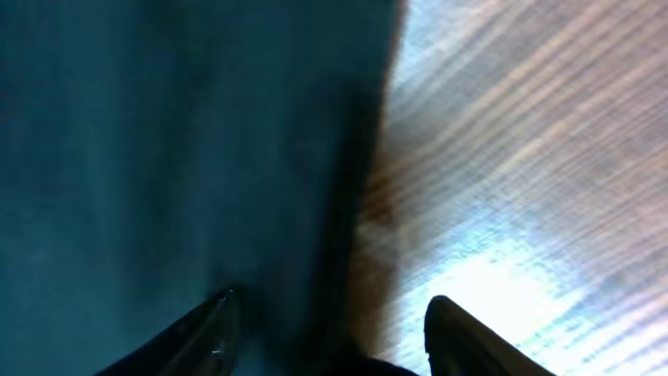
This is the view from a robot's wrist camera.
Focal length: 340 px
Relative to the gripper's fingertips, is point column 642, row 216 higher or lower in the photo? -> higher
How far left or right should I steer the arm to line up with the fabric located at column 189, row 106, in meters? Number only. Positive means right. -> -0.05
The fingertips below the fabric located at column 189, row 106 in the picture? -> yes
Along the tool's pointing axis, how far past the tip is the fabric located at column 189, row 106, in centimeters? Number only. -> 4
